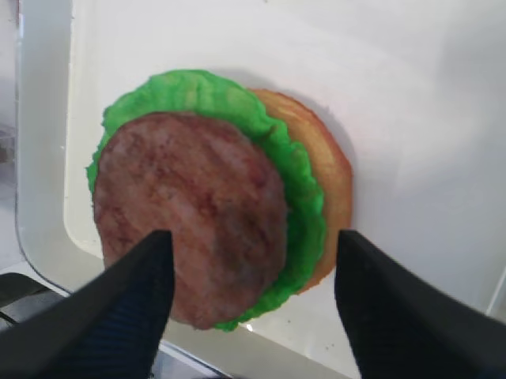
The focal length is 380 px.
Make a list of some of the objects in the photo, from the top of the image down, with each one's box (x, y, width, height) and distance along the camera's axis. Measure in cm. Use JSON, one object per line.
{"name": "white tray", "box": [17, 0, 489, 377], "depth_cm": 14.7}
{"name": "green lettuce leaf", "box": [87, 70, 239, 261], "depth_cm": 16.1}
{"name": "brown meat patty", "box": [93, 113, 194, 216], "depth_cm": 13.9}

